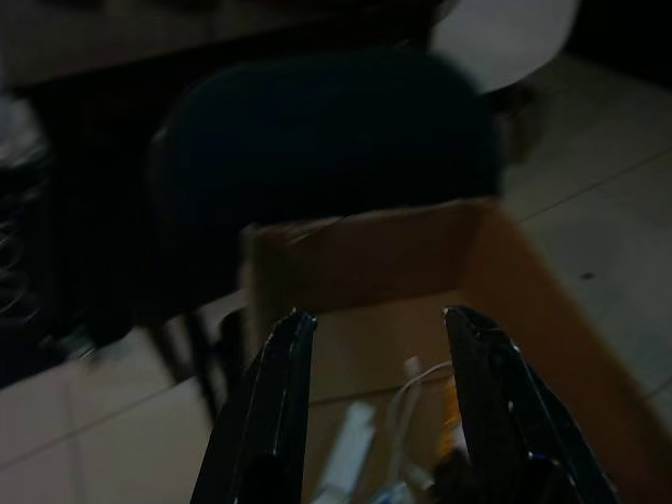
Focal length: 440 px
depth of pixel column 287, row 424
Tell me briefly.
72 millimeters from the camera.
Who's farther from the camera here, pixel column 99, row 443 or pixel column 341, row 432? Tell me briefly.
Farther: pixel column 99, row 443
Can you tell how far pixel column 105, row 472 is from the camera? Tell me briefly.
The camera is 858 millimeters from pixel column 105, row 472.
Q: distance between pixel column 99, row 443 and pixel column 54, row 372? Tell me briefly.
Somewhere around 235 millimeters.
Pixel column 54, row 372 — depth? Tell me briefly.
It's roughly 1015 millimeters from the lens.
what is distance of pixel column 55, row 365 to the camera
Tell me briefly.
The depth is 1021 millimeters.
